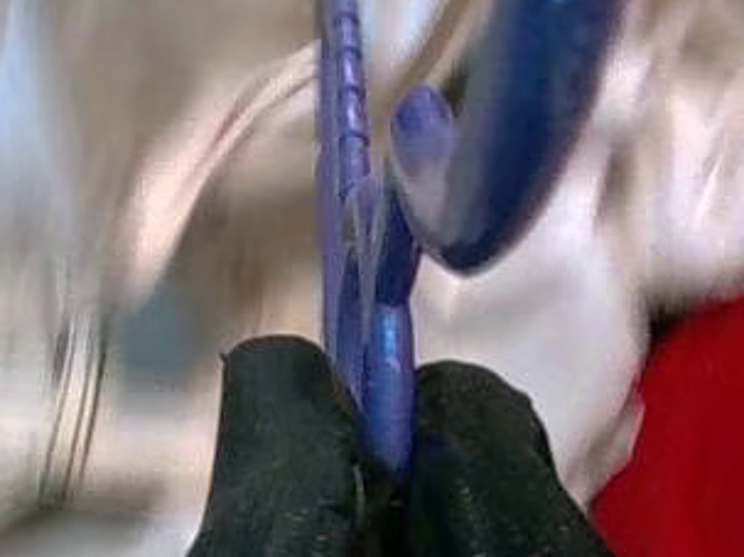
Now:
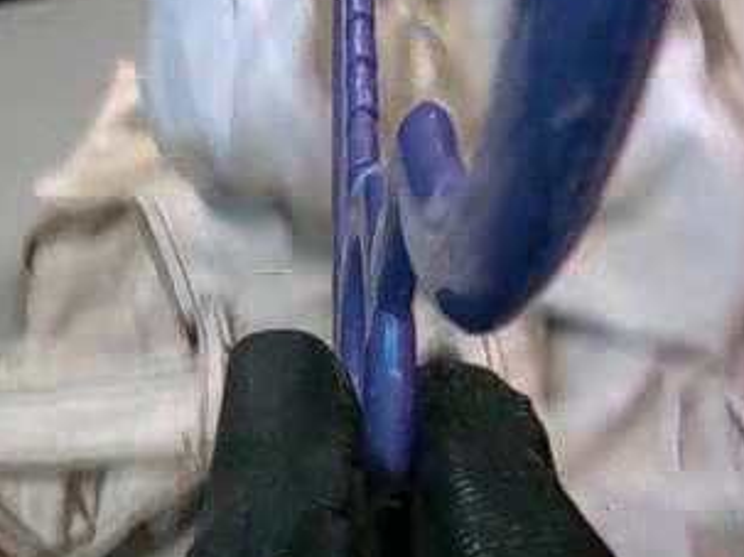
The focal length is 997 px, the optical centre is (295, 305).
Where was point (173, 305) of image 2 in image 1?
[44, 326]
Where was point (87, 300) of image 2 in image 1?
out of view
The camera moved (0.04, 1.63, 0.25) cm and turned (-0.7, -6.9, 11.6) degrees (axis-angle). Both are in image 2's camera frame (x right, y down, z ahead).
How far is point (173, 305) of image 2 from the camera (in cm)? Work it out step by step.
Same point in image 1: (44, 326)
Lens distortion: small
Without the rotation = (44, 326) rotated by (0.7, 6.9, -11.6) degrees = (176, 351)
Parallax in y = 351 − 305 = 46 px
Pixels from centre = 351 − 305 = 46 px
Depth = (focal length × move down − pixels from centre × move ahead) / parallax = (997 × 1.63 − 46 × 0.25) / 46 = (1625.11 − 11.5) / 46 = 1613.61 / 46 = 35.1 cm
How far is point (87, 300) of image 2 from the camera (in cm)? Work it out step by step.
Same point in image 1: out of view, so can't triangulate
Depth ≈ 38.0 cm
